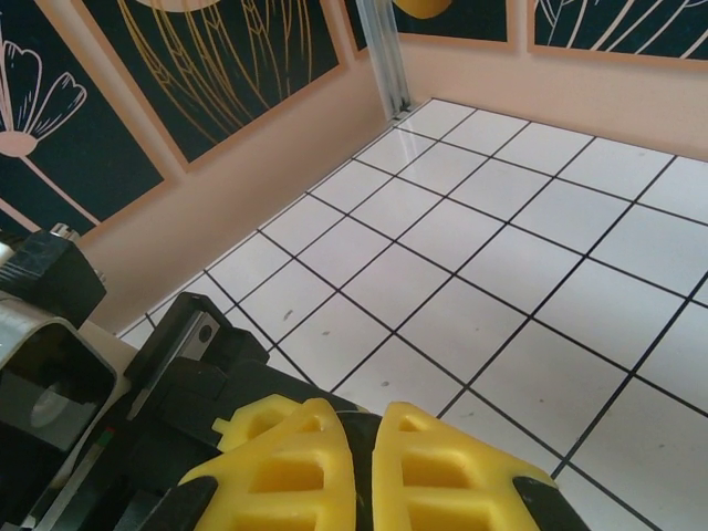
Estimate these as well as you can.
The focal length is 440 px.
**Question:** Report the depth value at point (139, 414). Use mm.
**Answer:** 121 mm

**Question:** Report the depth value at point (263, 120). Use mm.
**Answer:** 693 mm

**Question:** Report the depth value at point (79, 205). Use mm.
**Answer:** 572 mm

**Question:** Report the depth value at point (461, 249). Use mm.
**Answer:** 529 mm

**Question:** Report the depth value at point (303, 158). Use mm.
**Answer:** 765 mm

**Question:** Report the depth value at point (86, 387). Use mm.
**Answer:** 95 mm

